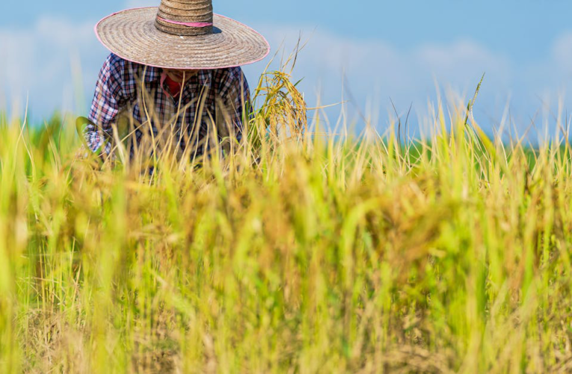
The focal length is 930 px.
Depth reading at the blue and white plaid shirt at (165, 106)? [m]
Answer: About 2.68 m
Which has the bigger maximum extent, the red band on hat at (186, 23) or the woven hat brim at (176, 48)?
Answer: The woven hat brim
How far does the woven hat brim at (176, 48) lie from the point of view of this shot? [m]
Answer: About 2.50 m
